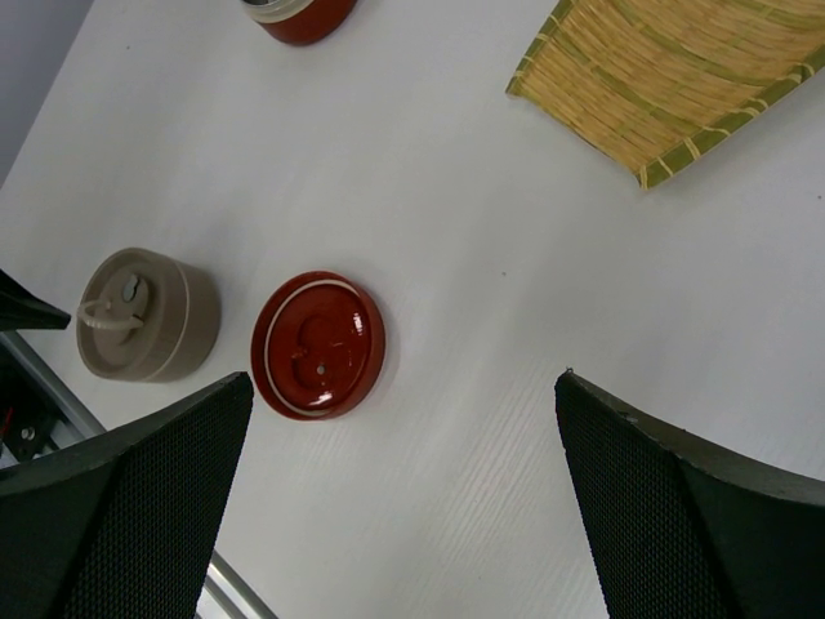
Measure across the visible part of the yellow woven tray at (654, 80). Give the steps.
Physical size ≈ 15.8 cm
Opposite edges: (511, 94), (786, 94)
Size in pixels = 786 - 511 = 275 px
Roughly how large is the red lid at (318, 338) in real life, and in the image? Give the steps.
Physical size ≈ 11.6 cm
Opposite edges: (318, 272), (318, 419)
Size in pixels = 419 - 272 = 147 px
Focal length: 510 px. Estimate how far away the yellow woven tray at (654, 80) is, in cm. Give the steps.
Distance = focal length * physical size / size in pixels = 510 * 15.8 / 275 = 29.3 cm
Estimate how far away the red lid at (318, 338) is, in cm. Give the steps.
Distance = focal length * physical size / size in pixels = 510 * 11.6 / 147 = 40.2 cm
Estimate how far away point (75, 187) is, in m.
0.608
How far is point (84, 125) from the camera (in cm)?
62.7
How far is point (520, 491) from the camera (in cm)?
32.0
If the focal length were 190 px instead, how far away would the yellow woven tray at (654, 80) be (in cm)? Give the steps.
Distance = focal length * physical size / size in pixels = 190 * 15.8 / 275 = 10.9 cm
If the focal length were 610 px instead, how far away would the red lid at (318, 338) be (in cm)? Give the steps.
Distance = focal length * physical size / size in pixels = 610 * 11.6 / 147 = 48.1 cm
